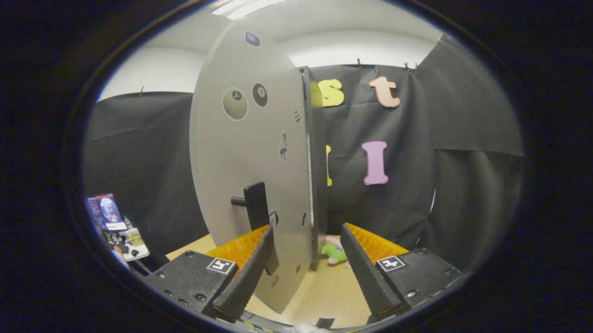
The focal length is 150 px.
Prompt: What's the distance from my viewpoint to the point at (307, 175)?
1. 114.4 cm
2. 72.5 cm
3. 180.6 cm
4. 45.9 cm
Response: 4

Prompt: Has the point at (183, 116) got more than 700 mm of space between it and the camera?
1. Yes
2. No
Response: 1

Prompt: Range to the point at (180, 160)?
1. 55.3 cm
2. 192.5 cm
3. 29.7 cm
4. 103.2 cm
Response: 4

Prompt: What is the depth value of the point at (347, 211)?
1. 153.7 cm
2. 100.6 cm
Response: 2

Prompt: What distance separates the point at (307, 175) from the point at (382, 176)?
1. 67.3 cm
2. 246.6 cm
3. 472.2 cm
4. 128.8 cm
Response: 1

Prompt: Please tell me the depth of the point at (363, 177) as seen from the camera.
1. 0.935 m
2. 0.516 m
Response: 1

